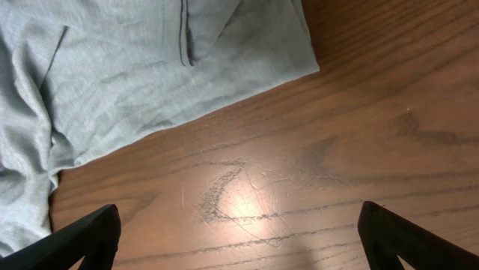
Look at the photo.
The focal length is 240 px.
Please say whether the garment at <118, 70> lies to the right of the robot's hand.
No
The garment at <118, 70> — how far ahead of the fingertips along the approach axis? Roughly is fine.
About 13 cm
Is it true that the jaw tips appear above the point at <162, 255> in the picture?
Yes
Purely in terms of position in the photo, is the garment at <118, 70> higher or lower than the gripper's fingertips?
Higher
